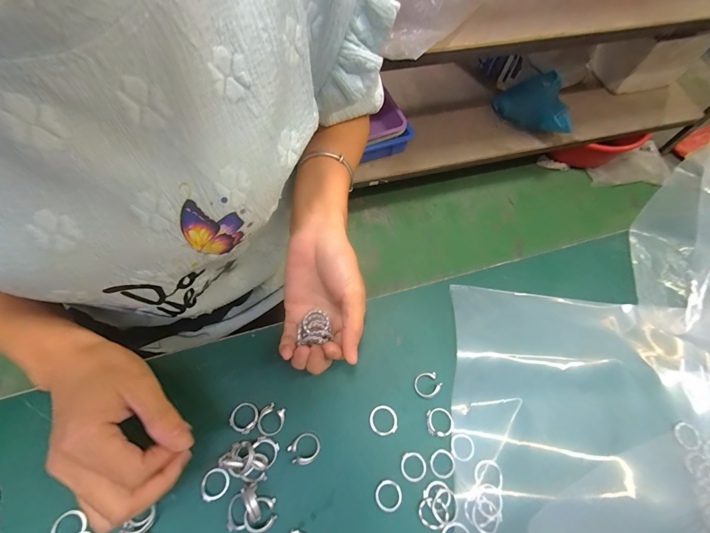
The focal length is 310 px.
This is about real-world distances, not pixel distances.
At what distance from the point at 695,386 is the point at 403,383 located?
0.844 feet

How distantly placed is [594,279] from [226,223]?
0.355 m

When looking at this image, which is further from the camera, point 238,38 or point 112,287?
point 112,287

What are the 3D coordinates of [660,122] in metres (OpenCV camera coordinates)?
(1.121, -0.526, 1.136)

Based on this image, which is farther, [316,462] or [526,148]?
[526,148]

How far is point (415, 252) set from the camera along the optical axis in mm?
1084

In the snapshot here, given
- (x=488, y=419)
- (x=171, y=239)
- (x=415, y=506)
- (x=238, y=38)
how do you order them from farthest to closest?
(x=488, y=419) > (x=415, y=506) > (x=171, y=239) > (x=238, y=38)

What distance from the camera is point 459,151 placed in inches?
46.06

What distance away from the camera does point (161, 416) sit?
7.94 inches

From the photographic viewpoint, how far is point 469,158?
1.154m

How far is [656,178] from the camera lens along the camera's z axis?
129.2 cm

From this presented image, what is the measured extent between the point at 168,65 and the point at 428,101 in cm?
126.2

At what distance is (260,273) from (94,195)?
0.188 metres

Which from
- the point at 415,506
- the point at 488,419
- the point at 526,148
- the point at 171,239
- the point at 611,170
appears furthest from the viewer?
the point at 611,170

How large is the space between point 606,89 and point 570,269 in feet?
4.466

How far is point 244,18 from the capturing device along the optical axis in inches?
6.25

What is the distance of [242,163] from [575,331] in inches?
12.63

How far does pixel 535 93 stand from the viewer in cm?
109.1

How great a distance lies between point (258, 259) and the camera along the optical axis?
336 millimetres

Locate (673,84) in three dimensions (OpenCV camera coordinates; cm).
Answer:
(122.5, -69.8, 119.2)

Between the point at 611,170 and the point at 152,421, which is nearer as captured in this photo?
the point at 152,421

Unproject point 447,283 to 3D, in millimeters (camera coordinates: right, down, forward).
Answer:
(94, 17, 313)

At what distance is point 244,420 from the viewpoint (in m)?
0.251
